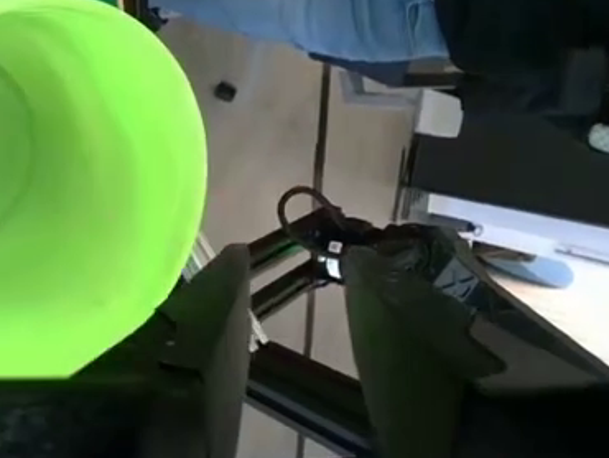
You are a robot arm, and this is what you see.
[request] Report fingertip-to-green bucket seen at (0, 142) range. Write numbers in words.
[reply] twenty-three centimetres
